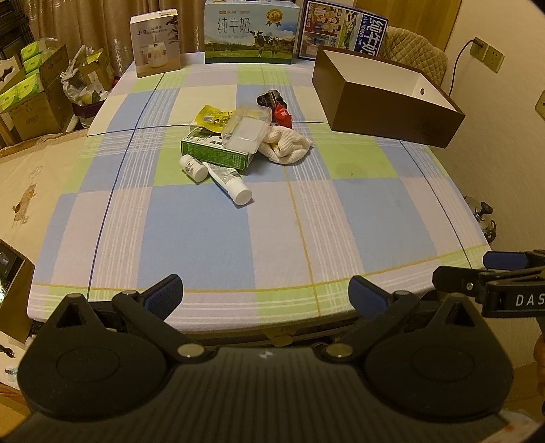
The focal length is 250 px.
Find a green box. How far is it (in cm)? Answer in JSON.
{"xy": [214, 154], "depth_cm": 39.1}
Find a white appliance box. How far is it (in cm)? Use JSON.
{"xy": [157, 42], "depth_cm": 53.4}
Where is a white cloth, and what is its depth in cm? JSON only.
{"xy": [288, 144], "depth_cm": 40.1}
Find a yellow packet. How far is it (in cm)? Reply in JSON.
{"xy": [209, 117], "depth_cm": 41.3}
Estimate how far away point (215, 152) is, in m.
0.388
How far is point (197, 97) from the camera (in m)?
0.545
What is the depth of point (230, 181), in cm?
36.4
